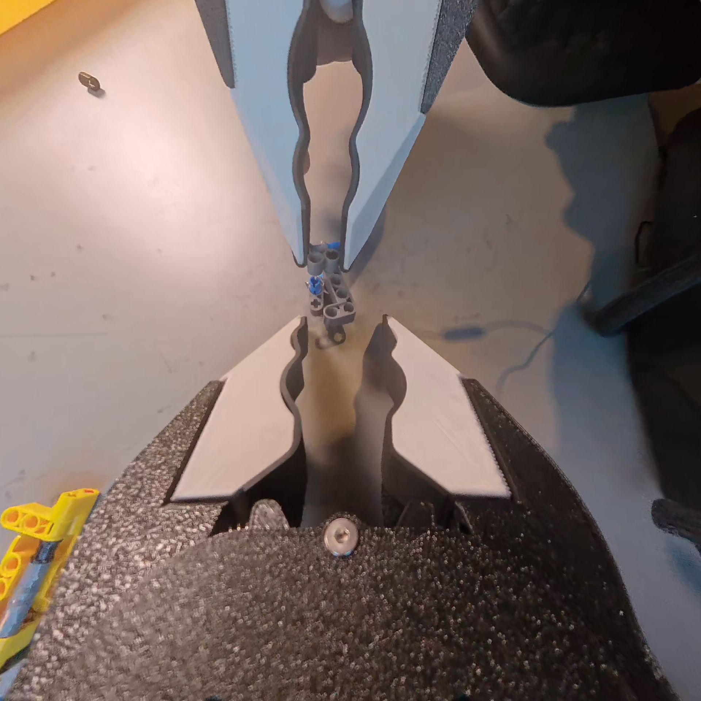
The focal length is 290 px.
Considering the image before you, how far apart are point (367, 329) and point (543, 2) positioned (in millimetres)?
261

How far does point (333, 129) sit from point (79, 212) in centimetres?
16.2

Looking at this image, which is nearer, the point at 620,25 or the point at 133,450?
the point at 133,450

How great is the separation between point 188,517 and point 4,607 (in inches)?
5.19

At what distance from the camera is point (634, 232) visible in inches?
7.16

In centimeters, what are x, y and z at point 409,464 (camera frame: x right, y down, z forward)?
(1.4, 2.7, 6.9)

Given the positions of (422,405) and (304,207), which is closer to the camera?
(422,405)

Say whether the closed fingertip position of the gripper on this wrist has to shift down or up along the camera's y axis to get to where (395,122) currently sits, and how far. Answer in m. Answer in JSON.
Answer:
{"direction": "up", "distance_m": 0.068}

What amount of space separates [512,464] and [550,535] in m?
0.02

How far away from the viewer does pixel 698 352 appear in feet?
0.43

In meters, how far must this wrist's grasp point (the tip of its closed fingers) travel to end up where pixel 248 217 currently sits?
0.09

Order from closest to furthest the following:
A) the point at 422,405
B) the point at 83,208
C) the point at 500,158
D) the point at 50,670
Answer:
the point at 50,670 < the point at 422,405 < the point at 83,208 < the point at 500,158

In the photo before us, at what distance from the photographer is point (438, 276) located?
169 millimetres

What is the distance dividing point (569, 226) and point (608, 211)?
3.0cm

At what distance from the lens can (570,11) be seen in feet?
0.65

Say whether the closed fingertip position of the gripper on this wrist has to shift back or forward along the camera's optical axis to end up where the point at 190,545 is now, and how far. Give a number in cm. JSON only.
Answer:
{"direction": "back", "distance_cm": 9.8}

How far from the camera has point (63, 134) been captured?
0.18m

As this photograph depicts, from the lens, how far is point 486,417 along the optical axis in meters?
0.08

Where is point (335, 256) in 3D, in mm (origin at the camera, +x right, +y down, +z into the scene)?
(-7, -45, 140)

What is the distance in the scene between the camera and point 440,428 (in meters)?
0.08

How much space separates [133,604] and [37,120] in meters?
0.28

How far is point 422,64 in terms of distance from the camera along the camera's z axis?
98mm

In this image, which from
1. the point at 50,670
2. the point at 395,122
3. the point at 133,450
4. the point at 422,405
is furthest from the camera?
the point at 133,450

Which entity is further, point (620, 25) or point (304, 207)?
point (620, 25)

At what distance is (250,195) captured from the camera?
0.18 metres

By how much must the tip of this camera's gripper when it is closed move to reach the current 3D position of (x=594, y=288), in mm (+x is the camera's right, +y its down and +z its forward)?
(141, -22, 18)

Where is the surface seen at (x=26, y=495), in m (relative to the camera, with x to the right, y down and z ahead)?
(-0.144, 0.065, 0.131)
